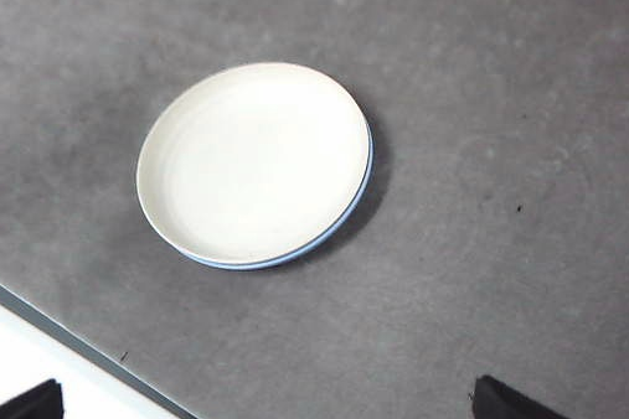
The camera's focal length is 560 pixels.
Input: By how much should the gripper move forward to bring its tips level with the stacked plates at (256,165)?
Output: It's 39.3 cm.
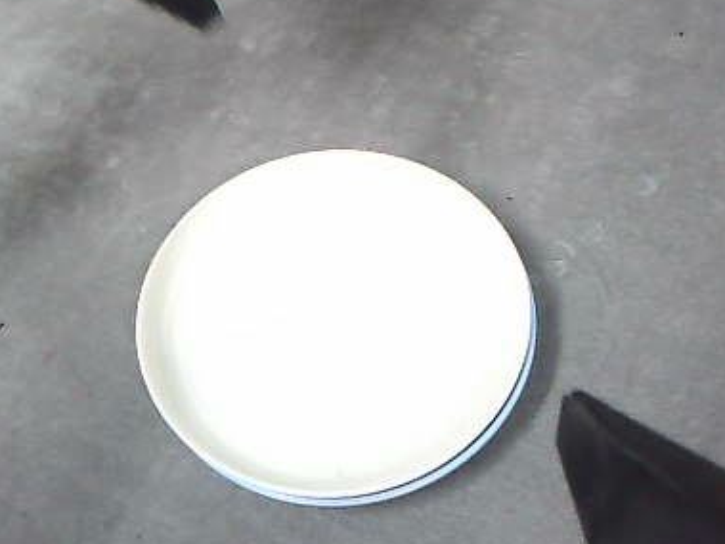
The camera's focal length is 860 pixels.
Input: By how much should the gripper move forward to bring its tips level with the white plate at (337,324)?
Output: It's 31.0 cm.
